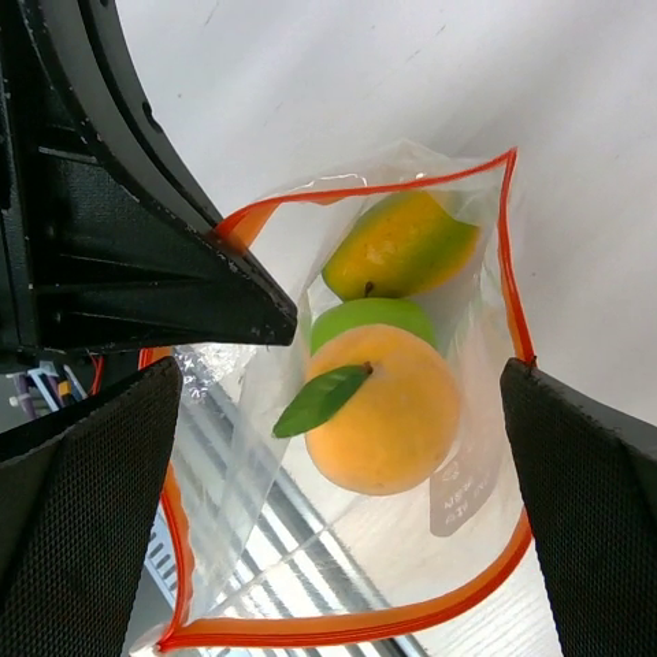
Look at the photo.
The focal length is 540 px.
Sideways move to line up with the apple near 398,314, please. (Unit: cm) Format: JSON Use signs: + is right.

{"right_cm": 3.5}

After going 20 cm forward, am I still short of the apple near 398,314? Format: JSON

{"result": false}

